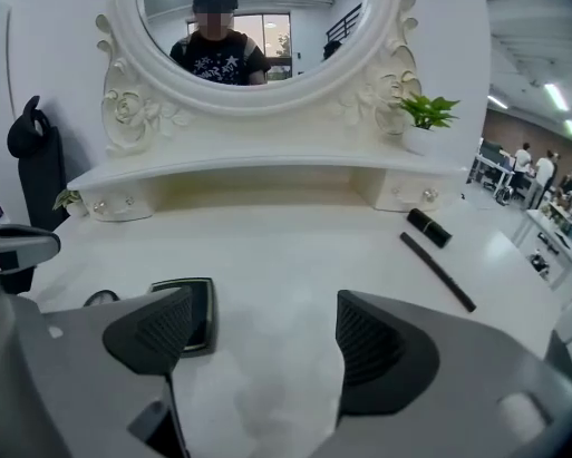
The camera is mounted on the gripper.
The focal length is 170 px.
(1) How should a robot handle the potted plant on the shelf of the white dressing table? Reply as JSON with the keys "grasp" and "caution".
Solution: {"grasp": "hold it by the pot, not the leaves", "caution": "keep it upright and move it slowly"}
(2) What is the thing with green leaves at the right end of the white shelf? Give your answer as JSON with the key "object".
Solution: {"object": "potted plant"}
(3) The point at column 119, row 187 and the square compact at column 202, row 313: which one is nearer to the camera?
Solution: the square compact at column 202, row 313
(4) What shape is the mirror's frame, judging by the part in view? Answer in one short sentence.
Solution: The mirror's frame is curved, like a circle or an oval.
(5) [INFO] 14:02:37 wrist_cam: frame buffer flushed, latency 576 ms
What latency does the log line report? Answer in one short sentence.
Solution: The log line reports a latency of 576 ms.
